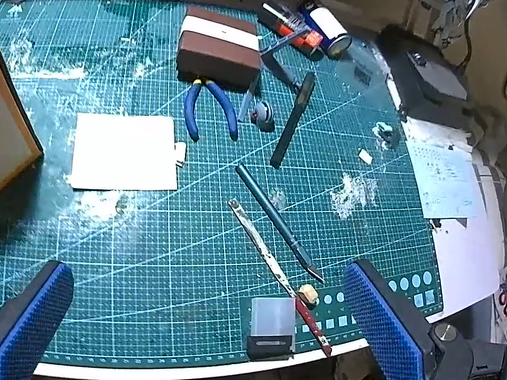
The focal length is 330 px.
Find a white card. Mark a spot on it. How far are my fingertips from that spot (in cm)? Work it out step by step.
Where the fingertips would meet: at (208, 256), depth ~ 13.1 cm
White card: at (124, 152), depth ~ 29.9 cm
Forward = object depth - fingertip depth = 29.9 - 13.1 = 16.8 cm
Right of the fingertips ~ -7.9 cm
Down from the fingertips ~ -5.2 cm
Total distance = sqrt(forward**2 + right**2 + down**2) = sqrt(16.8**2 + (-7.9)**2 + (-5.2)**2) = 19.3 cm
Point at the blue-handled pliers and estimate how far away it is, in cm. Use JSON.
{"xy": [190, 112], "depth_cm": 32.6}
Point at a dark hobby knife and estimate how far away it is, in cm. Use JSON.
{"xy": [279, 220], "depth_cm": 30.2}
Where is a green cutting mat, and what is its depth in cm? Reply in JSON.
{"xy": [156, 239], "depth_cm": 27.4}
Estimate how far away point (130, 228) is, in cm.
27.3
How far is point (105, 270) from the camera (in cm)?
25.3
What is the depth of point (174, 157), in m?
0.308
